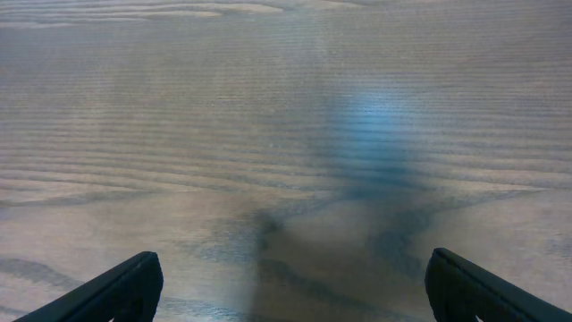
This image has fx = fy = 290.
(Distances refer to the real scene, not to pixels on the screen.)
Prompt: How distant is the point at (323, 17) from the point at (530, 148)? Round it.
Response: ~0.19 meters

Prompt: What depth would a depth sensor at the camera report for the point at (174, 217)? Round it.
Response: ~0.19 meters

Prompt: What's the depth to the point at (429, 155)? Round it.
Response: ~0.19 meters

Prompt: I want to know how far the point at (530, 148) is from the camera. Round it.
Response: ~0.19 meters

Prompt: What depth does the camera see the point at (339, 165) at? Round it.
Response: ~0.20 meters

